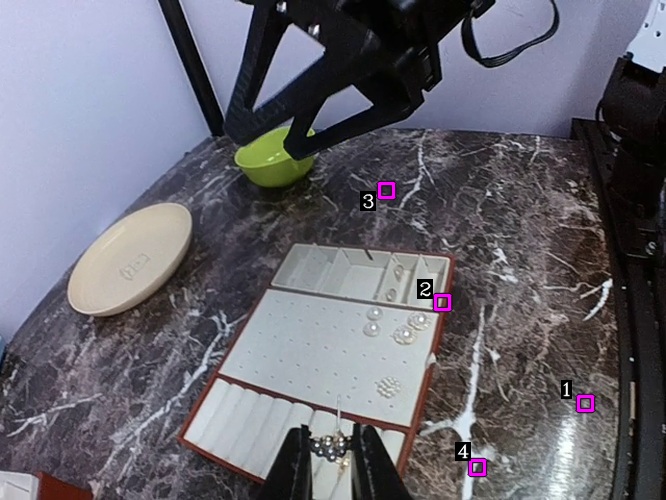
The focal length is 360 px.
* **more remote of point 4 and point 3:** point 3
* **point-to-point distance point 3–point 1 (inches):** 12.2
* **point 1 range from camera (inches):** 7.2
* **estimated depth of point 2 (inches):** 10.0
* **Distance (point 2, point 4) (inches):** 4.8
